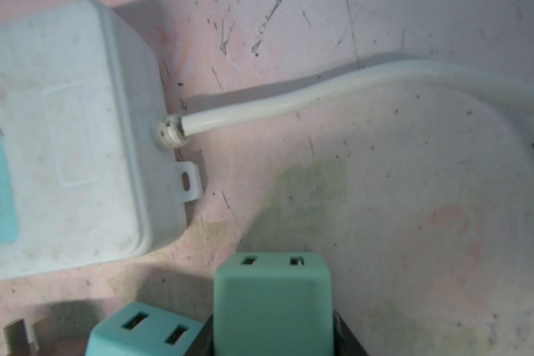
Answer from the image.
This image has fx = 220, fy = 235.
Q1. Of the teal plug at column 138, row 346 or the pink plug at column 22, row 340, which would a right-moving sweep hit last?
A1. the teal plug

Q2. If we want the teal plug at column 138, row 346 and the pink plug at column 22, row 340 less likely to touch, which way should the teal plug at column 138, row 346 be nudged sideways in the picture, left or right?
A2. right

